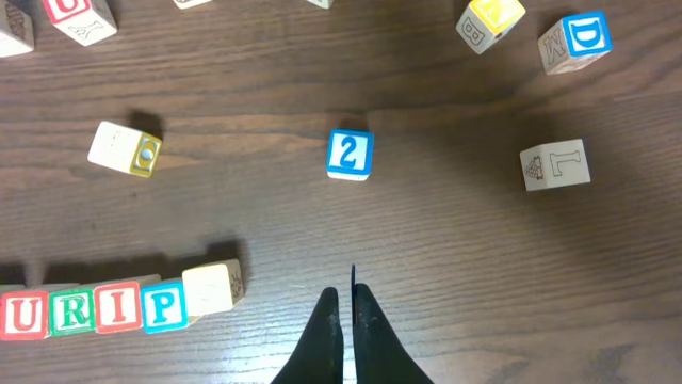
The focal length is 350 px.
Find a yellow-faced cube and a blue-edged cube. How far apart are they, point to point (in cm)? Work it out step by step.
Yellow-faced cube: at (124, 148), depth ~ 23.5 cm
Blue-edged cube: at (352, 143), depth ~ 23.4 cm
Difference in the image plane ~ 15.6 cm
Depth difference = 23.5 - 23.4 = 0.1 cm
Straight-line distance = sqrt(difference in the image plane**2 + depth difference**2) = sqrt(15.6**2 + 0.1**2) = 15.6 cm
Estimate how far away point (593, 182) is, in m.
0.262
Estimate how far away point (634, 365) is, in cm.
25.0
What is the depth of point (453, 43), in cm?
27.2
